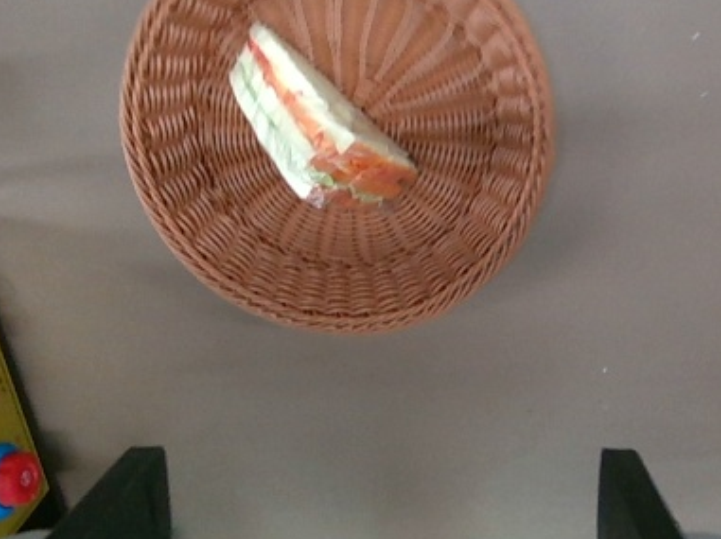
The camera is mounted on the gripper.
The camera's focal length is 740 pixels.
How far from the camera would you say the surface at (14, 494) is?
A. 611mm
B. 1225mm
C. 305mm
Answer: A
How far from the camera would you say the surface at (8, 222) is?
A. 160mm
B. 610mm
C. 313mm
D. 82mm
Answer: B
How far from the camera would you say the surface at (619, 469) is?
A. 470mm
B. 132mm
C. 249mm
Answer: B
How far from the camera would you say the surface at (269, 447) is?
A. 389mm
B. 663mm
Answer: B
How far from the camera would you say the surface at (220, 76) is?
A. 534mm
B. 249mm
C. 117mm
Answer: A
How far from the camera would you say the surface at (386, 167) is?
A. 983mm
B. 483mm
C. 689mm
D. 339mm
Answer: B
